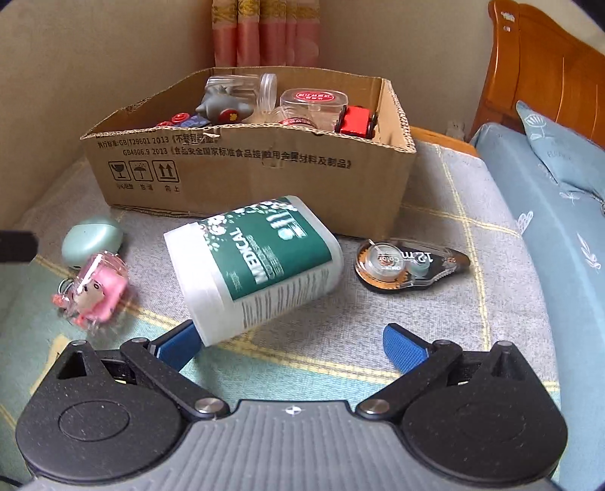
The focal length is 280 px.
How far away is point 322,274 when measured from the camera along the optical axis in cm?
14.5

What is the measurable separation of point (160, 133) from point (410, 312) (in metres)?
0.199

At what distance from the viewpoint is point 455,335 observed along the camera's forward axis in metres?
0.151

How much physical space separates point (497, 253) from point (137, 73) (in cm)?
59.4

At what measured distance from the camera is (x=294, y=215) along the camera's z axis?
15.5 cm

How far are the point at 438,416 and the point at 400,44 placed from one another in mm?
1320

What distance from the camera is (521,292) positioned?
0.171m

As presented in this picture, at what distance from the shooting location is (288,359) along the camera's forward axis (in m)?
0.144

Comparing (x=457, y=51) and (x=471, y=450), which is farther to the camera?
(x=457, y=51)

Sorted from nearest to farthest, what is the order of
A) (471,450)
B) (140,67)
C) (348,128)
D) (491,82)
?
(471,450) → (348,128) → (140,67) → (491,82)

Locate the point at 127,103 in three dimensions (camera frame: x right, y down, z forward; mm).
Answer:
(-295, -277, 376)

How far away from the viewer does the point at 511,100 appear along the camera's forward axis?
2.396 feet

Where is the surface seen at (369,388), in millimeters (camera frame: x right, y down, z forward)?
(39, 67, 133)

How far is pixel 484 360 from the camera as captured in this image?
70mm

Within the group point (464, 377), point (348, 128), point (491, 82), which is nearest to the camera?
point (464, 377)

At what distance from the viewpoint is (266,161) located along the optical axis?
16.4 cm

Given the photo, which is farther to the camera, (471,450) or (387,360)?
(387,360)

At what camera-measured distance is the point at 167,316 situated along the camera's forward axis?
0.515 feet

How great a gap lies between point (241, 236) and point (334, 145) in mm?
72

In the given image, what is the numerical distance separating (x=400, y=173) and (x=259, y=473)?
15.8 cm

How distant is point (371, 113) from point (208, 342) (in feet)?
1.155

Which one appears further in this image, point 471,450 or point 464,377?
point 464,377

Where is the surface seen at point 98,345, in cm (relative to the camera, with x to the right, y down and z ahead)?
(-12.2, 5.4, 13.9)
